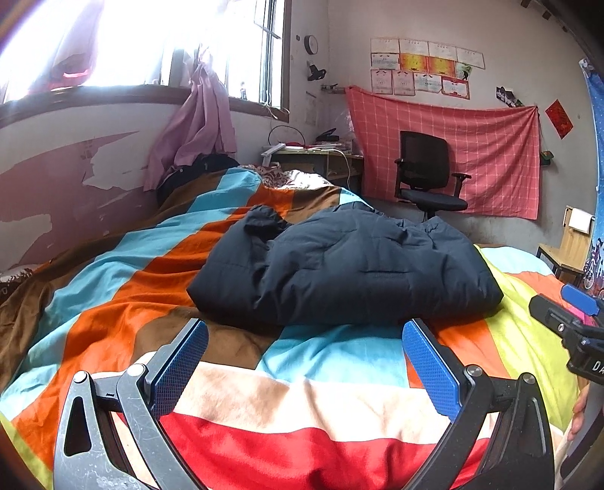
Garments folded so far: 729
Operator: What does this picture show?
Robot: A dark padded garment lies folded on a colorful striped bed cover, with gripper jaws in front and a room with a window, desk and chair behind.
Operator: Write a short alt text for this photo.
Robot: A gripper's view of a dark padded garment on a brightly striped bed in a bedroom.
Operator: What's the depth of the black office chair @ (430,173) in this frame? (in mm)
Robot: approximately 1577 mm
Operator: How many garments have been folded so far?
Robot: So far, 729 garments have been folded.
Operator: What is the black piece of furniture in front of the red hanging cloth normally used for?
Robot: Sitting on
